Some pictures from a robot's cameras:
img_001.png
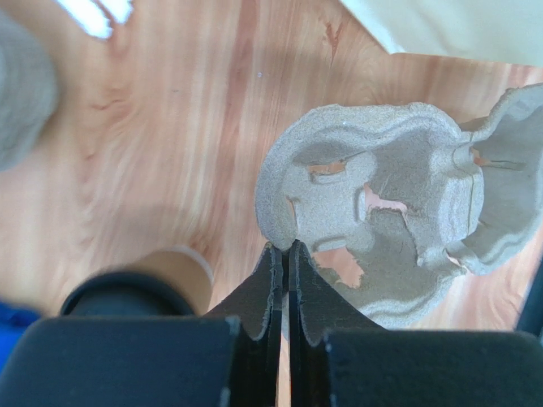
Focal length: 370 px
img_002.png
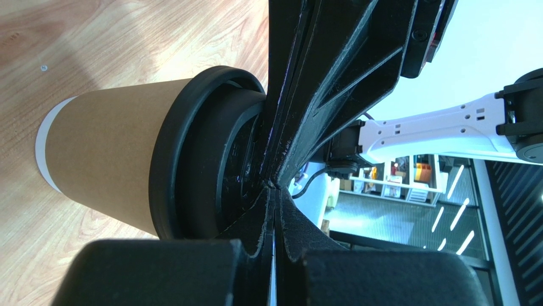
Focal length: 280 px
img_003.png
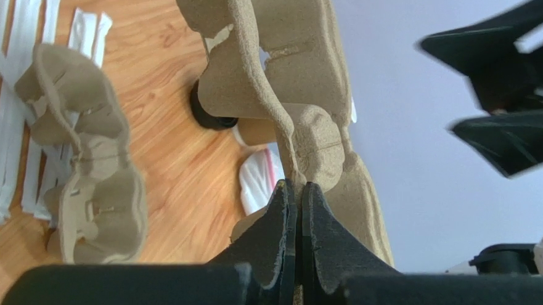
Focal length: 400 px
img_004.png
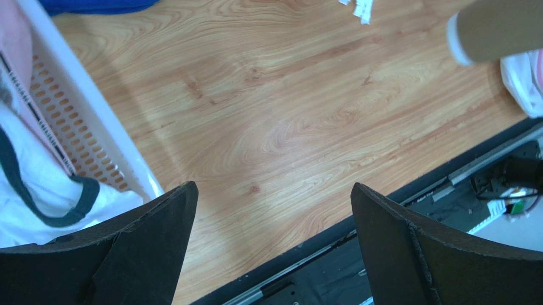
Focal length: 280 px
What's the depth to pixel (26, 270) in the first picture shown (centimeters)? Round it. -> 33 cm from the camera.
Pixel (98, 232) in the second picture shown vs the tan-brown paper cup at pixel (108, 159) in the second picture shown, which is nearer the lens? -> I'd say the tan-brown paper cup at pixel (108, 159) in the second picture shown.
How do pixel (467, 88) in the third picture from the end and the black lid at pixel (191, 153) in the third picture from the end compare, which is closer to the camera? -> Closer: the black lid at pixel (191, 153) in the third picture from the end
